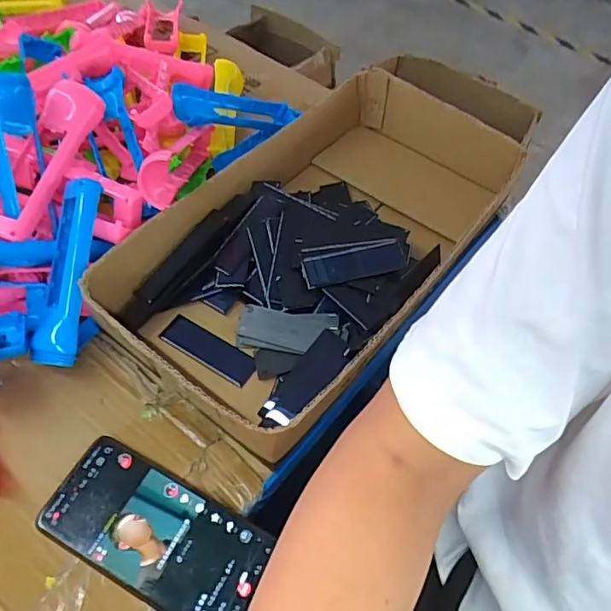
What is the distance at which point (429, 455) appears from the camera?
278 millimetres

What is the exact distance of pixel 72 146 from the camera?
1.555ft

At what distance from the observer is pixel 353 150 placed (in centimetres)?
66.0

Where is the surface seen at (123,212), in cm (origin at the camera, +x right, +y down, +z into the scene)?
(-16.3, -8.4, 47.9)

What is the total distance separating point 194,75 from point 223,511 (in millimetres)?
527

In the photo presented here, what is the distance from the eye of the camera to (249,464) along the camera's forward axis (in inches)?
16.99

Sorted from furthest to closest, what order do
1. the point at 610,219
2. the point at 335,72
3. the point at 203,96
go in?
the point at 335,72, the point at 203,96, the point at 610,219

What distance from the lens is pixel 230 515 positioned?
1.289 ft

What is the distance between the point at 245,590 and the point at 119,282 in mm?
271

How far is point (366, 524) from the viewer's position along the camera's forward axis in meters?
0.267

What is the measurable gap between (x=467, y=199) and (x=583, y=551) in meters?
0.444

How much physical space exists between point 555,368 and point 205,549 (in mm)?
274

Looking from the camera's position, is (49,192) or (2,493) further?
(49,192)

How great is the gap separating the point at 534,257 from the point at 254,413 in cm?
27.6

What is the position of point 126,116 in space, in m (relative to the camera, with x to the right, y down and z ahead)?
(-0.176, -0.186, 0.527)

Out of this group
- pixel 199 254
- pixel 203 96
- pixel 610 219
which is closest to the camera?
pixel 610 219

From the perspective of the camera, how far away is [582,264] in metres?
0.221

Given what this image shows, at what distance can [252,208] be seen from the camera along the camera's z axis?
527 millimetres

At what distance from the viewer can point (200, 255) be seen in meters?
0.509

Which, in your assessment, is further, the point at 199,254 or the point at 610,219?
the point at 199,254

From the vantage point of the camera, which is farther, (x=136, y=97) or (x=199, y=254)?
(x=136, y=97)

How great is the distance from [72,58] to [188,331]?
318 millimetres

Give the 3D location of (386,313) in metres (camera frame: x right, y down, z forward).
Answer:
(0.071, 0.007, 0.471)
